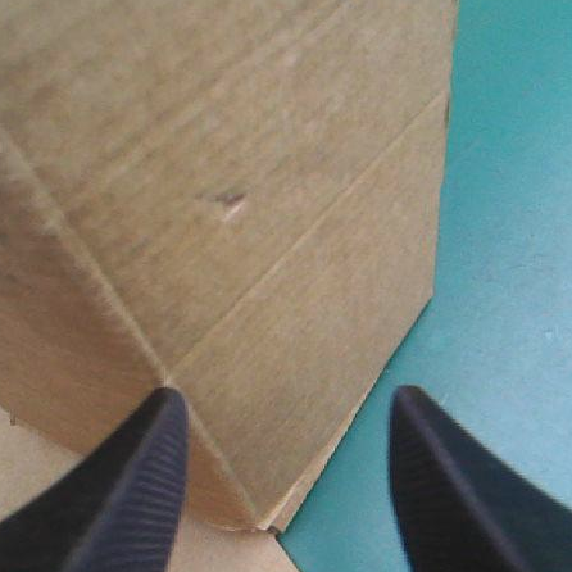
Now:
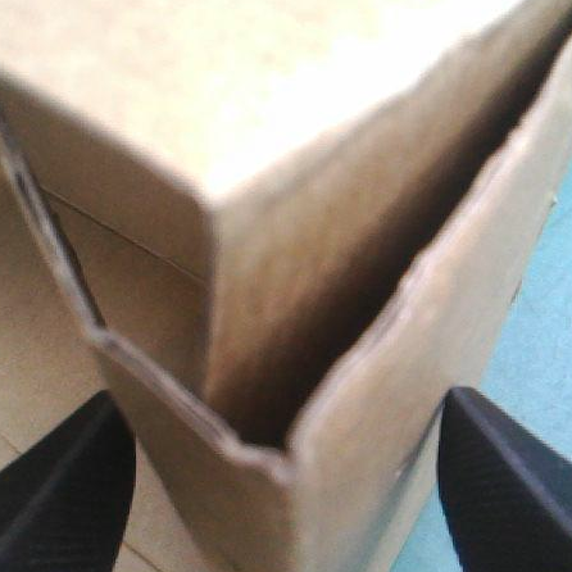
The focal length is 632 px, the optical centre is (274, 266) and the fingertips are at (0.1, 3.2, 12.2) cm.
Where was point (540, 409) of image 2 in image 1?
[508, 268]
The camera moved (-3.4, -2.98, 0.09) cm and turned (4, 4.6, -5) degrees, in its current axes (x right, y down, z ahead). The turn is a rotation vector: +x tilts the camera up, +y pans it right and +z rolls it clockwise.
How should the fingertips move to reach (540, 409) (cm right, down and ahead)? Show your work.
Match in image 1: (508, 268)
Lens distortion: small
With the camera's turn undone = (508, 268) rotated by (-4, -4.6, 5) degrees = (450, 329)
Shift in x = 450 − 540 = -90 px
Pixels from centre = 450 − 274 = 176 px
Depth = (focal length × move right − pixels from centre × move ahead) / shift = (632 × (-3.4) − 176 × 0.09) / (-90) = (-2148.8 − 15.84) / (-90) = -2164.64 / (-90) = 24.1 cm
Right of the camera ≈ 10.0 cm
Down from the camera ≈ 5.4 cm
From the fingertips = (right, down, depth) − fingertips = (10.0, 5.4, 24.1) − (0.1, 3.2, 12.2) = (9.9, 2.2, 11.9) cm
Between the fingers? no
